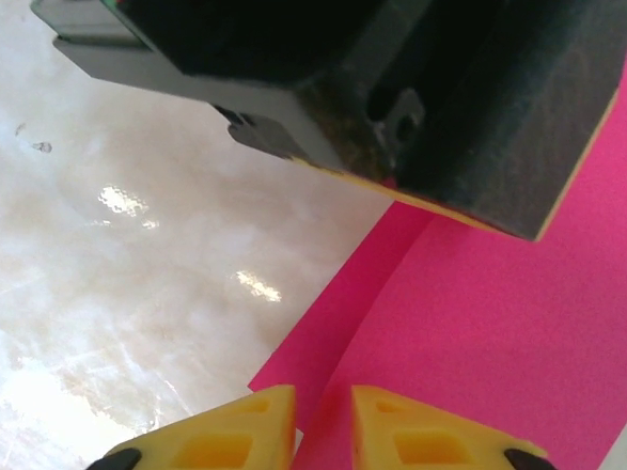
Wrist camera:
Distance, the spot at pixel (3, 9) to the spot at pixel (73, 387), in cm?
12.4
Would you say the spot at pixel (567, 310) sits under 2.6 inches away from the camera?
nope
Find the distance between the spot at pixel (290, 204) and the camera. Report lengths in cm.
13.3
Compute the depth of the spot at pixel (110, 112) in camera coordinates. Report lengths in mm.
136
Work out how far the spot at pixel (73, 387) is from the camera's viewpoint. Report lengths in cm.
12.1
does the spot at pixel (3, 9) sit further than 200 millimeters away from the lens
nope
